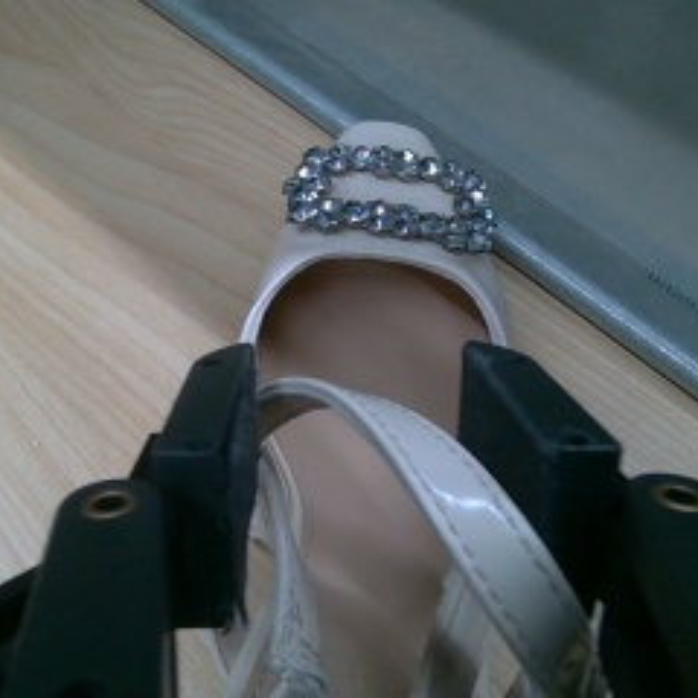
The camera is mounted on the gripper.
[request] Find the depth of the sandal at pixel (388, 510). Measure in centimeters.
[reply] approximately 17.8 cm
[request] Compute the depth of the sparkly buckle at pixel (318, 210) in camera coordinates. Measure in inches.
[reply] approximately 6.5 in
